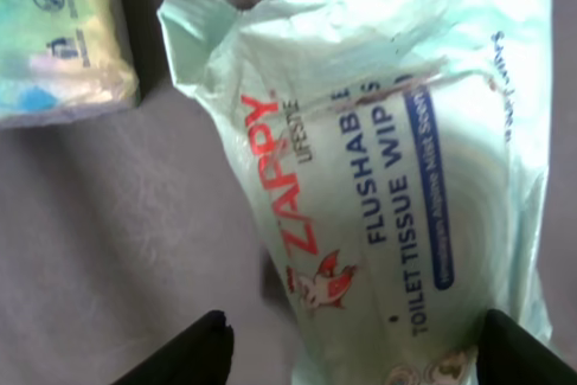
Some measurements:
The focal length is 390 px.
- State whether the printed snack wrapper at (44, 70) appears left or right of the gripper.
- I'd say left.
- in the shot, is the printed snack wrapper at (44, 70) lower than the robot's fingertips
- No.
